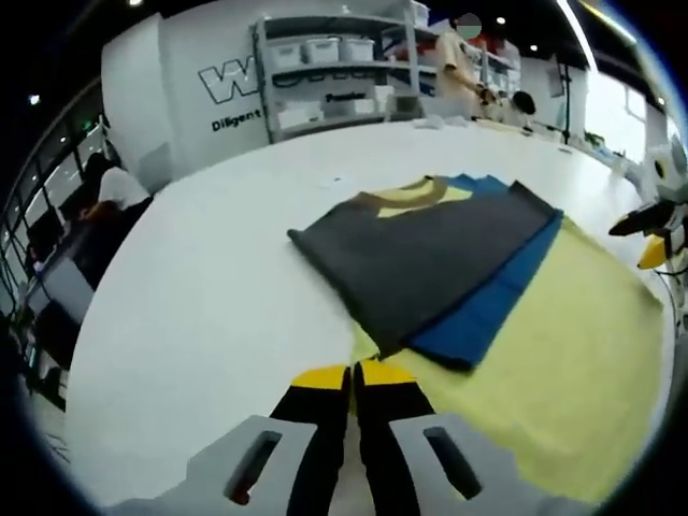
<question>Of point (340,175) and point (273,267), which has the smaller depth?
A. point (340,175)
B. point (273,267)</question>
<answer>B. point (273,267)</answer>
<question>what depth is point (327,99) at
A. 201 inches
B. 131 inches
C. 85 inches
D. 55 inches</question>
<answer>C. 85 inches</answer>
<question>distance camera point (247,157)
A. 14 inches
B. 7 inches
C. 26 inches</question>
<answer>C. 26 inches</answer>
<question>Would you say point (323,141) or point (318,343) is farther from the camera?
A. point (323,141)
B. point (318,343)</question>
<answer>A. point (323,141)</answer>
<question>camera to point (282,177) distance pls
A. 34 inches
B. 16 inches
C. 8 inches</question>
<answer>B. 16 inches</answer>
